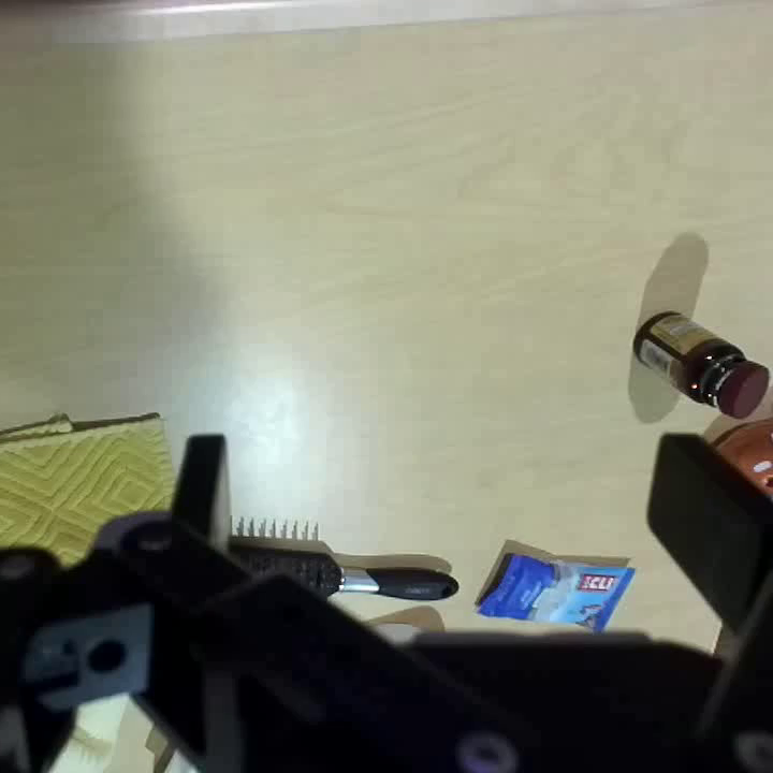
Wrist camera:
Q1. Along the camera's left-right direction, which way would the blue packet seen at (x=556, y=592) have to move to get closer to the dark bottle seen at (x=685, y=352): right or left?
A1. Right

Q2. Seen through the back of a slide of this image, which side holds the dark bottle seen at (x=685, y=352), right or left?
A2. Left

Q3. To shove the blue packet seen at (x=556, y=592) toward the middle of the image, which side of it do you press on, left or right?
A3. Right

